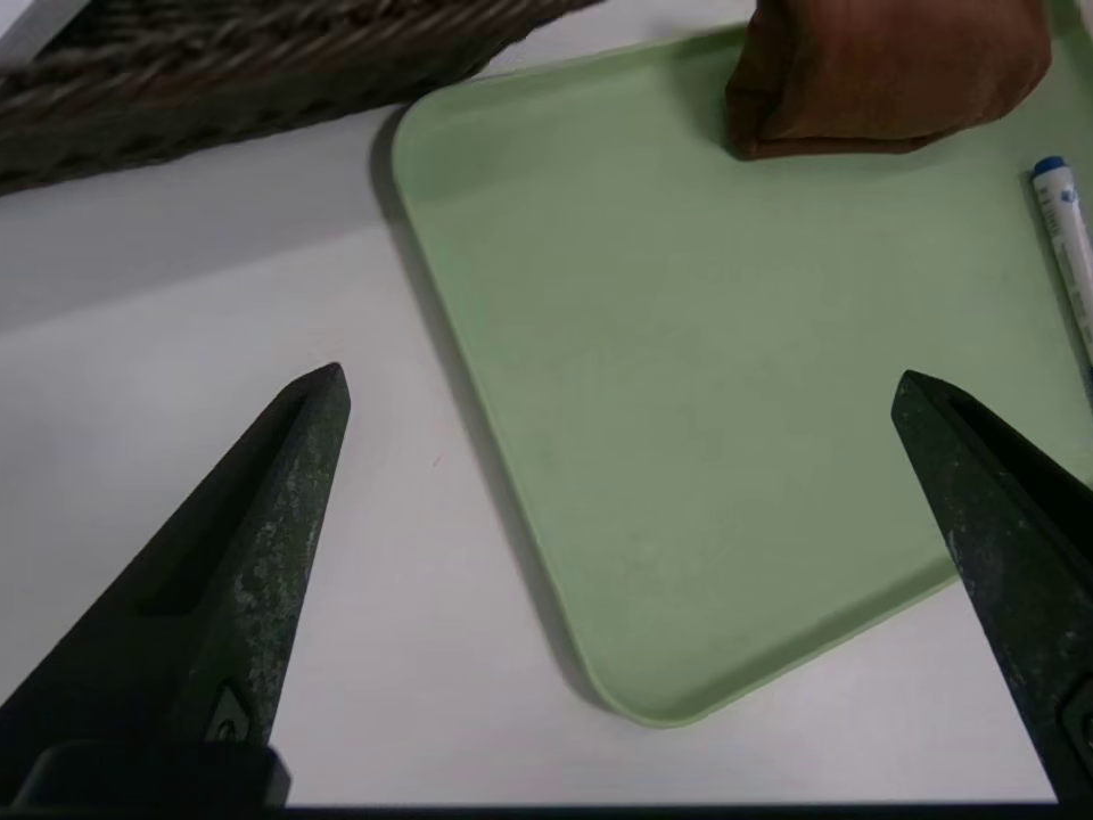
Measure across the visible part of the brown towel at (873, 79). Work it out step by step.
Actual size ≈ 13.8 cm
Opposite edges: (730, 79), (1040, 79)
Size in the image = 1040 − 730 = 310 px
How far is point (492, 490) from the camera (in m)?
0.285
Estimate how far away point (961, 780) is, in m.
0.307
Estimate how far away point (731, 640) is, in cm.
29.4
